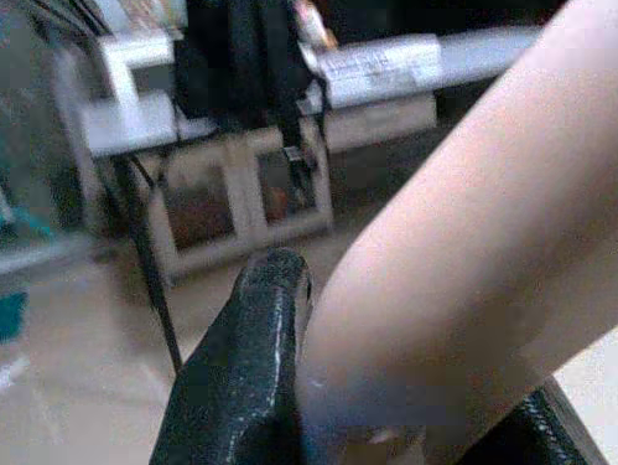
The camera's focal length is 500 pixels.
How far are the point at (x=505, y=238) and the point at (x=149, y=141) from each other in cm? 95.9 cm
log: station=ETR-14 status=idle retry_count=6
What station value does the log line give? The station value is ETR-14.
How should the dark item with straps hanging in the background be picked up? Lift it gently by a strap.
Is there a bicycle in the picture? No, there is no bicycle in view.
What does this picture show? It is a blurry indoor view with bare skin and a shiny black object up close, and furniture with a dark item hanging from it in the background.
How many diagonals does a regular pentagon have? A regular pentagon has five diagonals.
